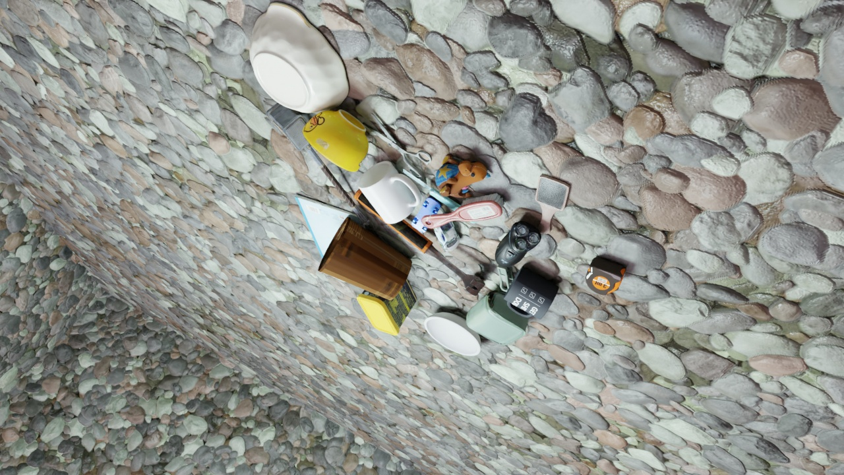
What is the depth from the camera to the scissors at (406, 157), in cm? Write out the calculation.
Opposite edges: (365, 115), (433, 177)
Actual span parallel to the image plane ~ 16.0 cm
Span in pixels = sqrt((433 - 365)**2 + (177 - 115)**2) = 92 px
Focal length ~ 610 px
Distance = focal length * actual span / span in pixels = 610 * 16.0 / 92 = 106.1 cm
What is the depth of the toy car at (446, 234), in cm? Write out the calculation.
Opposite edges: (442, 225), (452, 250)
Actual span parallel to the image plane ~ 5.1 cm
Span in pixels = sqrt((452 - 442)**2 + (250 - 225)**2) = 27 px
Distance = focal length * actual span / span in pixels = 610 * 5.1 / 27 = 115.2 cm
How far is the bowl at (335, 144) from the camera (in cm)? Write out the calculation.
Opposite edges: (309, 119), (365, 157)
Actual span parallel to the image plane ~ 11.6 cm
Span in pixels = sqrt((365 - 309)**2 + (157 - 119)**2) = 68 px
Distance = focal length * actual span / span in pixels = 610 * 11.6 / 68 = 104.1 cm
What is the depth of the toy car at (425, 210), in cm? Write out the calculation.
Opposite edges: (436, 199), (416, 229)
Actual span parallel to the image plane ~ 6.9 cm
Span in pixels = sqrt((436 - 416)**2 + (229 - 199)**2) = 36 px
Distance = focal length * actual span / span in pixels = 610 * 6.9 / 36 = 116.9 cm
